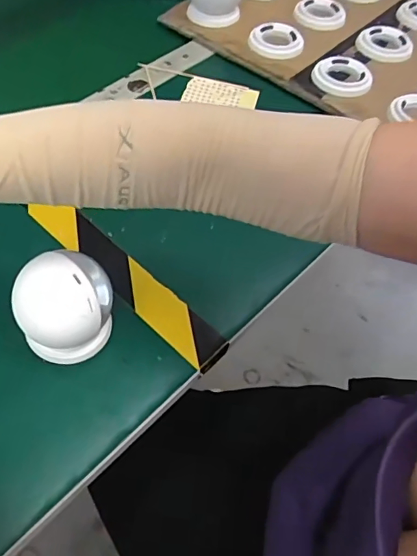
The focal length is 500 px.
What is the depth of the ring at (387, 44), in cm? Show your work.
Opposite edges: (355, 39), (412, 51)
Real span ≈ 7.9 cm
Span in pixels = √((412 − 355)² + (51 − 39)²) = 58 px
Distance = focal length × real span ÷ span in pixels = 500 × 7.9 ÷ 58 = 68.1 cm
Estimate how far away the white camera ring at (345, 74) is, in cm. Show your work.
Opposite edges: (311, 71), (372, 84)
Real span ≈ 7.9 cm
Span in pixels = √((372 − 311)² + (84 − 71)²) = 62 px
Distance = focal length × real span ÷ span in pixels = 500 × 7.9 ÷ 62 = 63.7 cm
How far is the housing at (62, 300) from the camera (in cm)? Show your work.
Opposite edges: (61, 249), (61, 365)
Real span ≈ 9.3 cm
Span in pixels = 365 − 249 = 116 px
Distance = focal length × real span ÷ span in pixels = 500 × 9.3 ÷ 116 = 40.1 cm
